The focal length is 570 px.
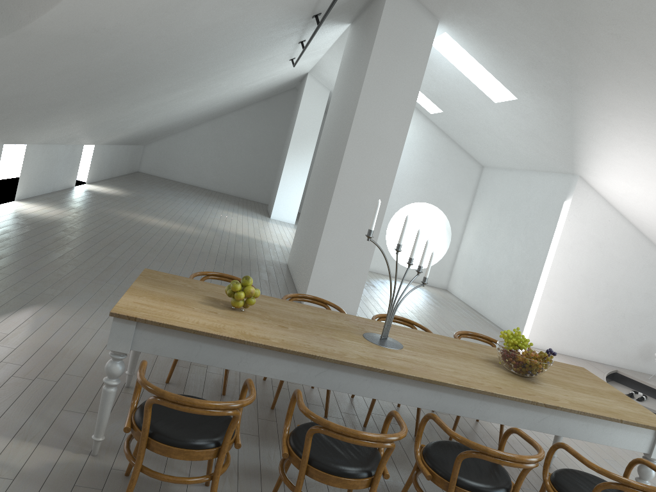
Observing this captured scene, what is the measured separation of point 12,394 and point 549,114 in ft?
21.0

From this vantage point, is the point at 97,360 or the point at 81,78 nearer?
the point at 97,360

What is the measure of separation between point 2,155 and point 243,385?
71.2ft

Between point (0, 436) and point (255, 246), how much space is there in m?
7.74

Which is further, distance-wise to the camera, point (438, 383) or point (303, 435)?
point (438, 383)

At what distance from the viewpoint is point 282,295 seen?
7.48 meters

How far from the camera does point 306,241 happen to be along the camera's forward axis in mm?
8211

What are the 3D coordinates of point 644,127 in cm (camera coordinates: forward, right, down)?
(576, 320, -103)

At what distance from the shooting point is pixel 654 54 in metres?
4.64

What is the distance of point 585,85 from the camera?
230 inches

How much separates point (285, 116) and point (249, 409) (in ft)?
54.1

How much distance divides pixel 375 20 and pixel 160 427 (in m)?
5.98

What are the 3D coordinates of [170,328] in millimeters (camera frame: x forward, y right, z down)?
(2891, -801, 509)

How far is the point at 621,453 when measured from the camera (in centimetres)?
507

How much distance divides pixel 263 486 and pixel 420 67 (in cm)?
534

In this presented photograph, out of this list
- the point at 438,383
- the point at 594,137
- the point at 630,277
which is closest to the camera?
the point at 438,383

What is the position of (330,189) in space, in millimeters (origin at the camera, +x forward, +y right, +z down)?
(7283, 37, -509)

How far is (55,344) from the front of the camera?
4142mm

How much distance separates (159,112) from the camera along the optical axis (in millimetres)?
11370

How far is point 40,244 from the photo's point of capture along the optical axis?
22.1 feet

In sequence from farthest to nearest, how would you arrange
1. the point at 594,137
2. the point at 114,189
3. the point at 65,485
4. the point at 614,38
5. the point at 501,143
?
the point at 114,189 > the point at 501,143 > the point at 594,137 > the point at 614,38 > the point at 65,485

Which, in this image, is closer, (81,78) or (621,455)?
(621,455)

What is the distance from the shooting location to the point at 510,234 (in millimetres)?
9707
